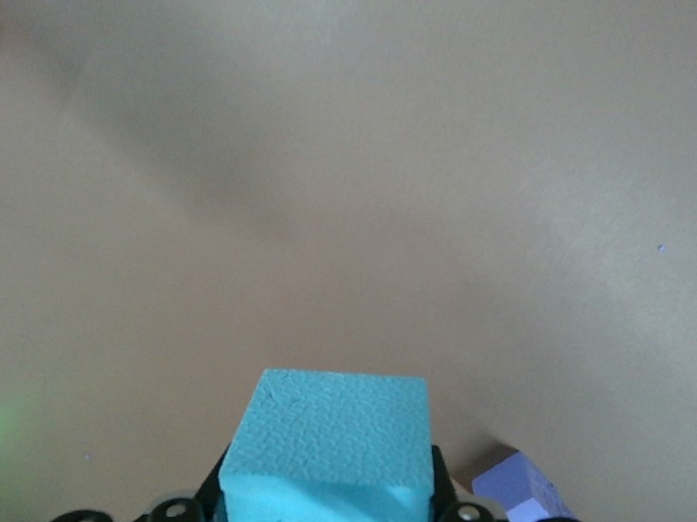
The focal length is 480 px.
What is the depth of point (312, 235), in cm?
38.8
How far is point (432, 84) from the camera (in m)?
0.336
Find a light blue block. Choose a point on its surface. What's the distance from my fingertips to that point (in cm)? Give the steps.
Where the fingertips would meet: at (334, 483), depth: about 16.4 cm
Light blue block: at (328, 481), depth: about 12.1 cm
Ahead = object depth - fingertip depth = 12.1 - 16.4 = -4.3 cm
Right of the fingertips: about 0.1 cm
Down from the fingertips: about -1.7 cm
Distance = sqrt(ahead^2 + right^2 + down^2) = sqrt((-4.3)^2 + 0.1^2 + (-1.7)^2) = 4.6 cm
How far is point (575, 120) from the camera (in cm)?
33.7
